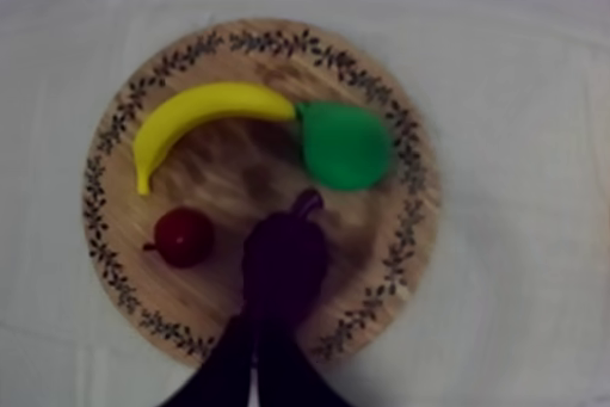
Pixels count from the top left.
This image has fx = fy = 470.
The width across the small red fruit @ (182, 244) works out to 5 cm.
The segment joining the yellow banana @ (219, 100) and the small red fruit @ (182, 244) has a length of 11 cm.
